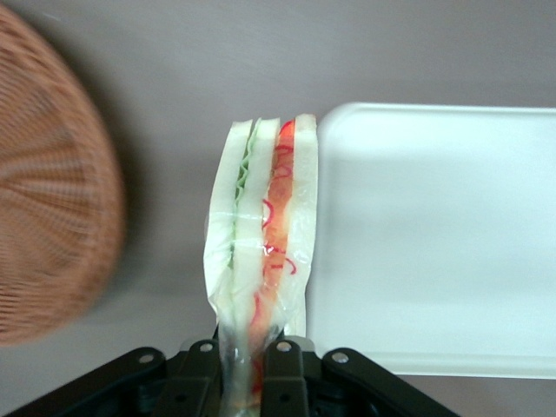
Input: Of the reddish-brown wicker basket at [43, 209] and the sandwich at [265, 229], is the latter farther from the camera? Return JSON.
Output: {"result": false}
